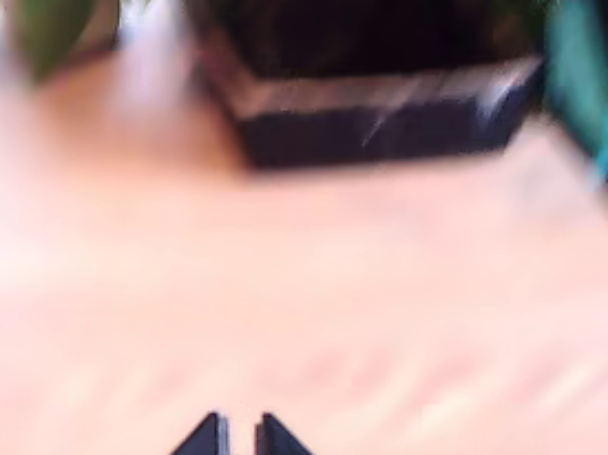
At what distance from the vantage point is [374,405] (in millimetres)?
314

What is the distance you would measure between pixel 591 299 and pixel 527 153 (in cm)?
9.2

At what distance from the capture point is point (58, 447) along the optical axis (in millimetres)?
289

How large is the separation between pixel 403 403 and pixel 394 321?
0.04 m

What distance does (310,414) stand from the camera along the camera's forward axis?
308 millimetres

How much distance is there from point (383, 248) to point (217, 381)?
9.2 centimetres

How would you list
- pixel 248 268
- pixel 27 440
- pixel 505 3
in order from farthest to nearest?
1. pixel 505 3
2. pixel 248 268
3. pixel 27 440

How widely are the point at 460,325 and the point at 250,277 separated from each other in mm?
74

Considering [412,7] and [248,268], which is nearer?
[248,268]

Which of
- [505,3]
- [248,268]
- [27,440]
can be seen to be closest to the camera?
[27,440]

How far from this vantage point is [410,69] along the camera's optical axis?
1.505ft

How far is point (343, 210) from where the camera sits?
39.3cm

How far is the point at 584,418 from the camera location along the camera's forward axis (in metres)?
0.32

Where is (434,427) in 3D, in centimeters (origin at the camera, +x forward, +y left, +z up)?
(30.9, -3.9, -6.1)

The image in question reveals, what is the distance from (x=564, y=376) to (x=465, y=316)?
0.125 feet

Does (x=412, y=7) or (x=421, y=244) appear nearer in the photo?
(x=421, y=244)

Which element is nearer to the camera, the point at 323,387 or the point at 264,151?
the point at 323,387

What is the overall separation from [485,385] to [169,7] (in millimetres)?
286

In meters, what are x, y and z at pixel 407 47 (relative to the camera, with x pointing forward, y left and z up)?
(0.465, -0.047, 0.083)

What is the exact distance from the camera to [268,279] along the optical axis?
0.36 meters

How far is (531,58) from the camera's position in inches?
16.40

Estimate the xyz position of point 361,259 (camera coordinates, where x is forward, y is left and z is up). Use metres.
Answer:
(0.370, -0.021, -0.012)

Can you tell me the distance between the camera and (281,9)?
0.44 m
